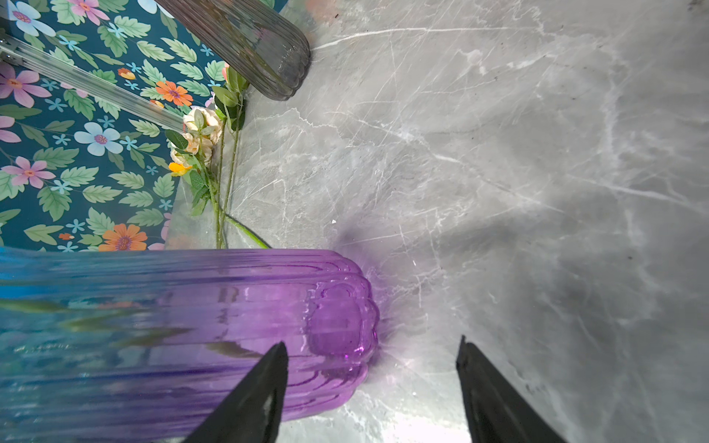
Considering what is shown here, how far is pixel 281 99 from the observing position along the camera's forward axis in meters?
0.380

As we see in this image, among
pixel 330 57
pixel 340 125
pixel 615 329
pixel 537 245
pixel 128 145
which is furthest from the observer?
pixel 128 145

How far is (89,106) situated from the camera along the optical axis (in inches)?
25.35

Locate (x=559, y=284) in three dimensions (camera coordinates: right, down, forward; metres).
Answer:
(0.099, 0.032, 0.127)

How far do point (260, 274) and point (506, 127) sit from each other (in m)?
0.177

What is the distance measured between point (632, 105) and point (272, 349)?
197 millimetres

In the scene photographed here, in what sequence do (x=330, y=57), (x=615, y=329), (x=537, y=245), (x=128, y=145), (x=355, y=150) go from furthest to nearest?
(x=128, y=145)
(x=330, y=57)
(x=355, y=150)
(x=537, y=245)
(x=615, y=329)

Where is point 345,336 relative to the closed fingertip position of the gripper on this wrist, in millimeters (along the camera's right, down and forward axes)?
(-13, 18, 58)

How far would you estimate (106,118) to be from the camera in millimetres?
666

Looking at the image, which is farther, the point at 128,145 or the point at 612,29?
the point at 128,145

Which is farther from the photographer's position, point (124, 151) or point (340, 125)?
point (124, 151)

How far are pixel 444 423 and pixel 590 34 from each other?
0.229 m

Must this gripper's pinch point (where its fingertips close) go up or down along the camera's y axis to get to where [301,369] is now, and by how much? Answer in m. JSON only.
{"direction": "down", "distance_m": 0.029}

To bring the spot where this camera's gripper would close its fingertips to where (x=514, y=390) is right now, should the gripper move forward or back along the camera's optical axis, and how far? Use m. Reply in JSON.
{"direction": "back", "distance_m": 0.025}

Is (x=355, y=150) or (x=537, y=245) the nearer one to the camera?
(x=537, y=245)

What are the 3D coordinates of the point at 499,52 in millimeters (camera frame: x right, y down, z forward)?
(96, -110, 179)

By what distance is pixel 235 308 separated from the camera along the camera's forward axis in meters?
0.132

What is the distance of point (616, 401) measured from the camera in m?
0.105

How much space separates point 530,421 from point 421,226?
130mm

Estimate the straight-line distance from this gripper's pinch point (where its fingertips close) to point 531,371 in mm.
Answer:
91

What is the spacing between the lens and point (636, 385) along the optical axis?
4.04 inches

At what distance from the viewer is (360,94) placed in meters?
0.270

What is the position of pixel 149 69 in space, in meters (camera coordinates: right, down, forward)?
(-0.556, -0.350, 0.635)

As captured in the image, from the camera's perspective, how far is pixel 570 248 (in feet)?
0.418

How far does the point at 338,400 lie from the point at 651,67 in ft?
0.800

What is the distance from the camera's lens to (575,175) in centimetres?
13.3

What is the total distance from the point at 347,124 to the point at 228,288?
0.198 m
